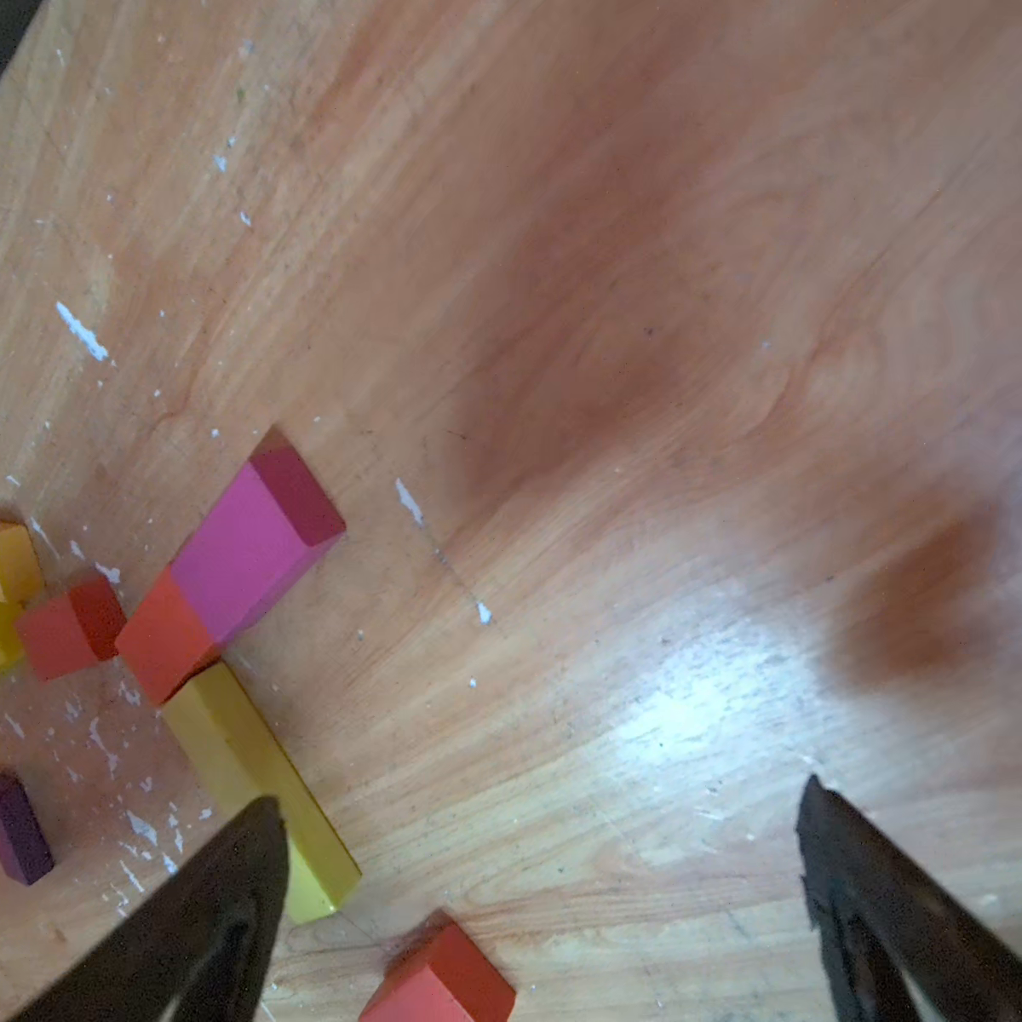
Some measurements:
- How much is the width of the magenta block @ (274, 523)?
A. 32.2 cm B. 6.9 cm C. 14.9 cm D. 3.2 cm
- D.
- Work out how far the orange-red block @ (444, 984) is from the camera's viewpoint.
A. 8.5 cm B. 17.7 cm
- B.
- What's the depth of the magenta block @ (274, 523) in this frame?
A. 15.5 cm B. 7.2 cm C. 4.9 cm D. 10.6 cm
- A.
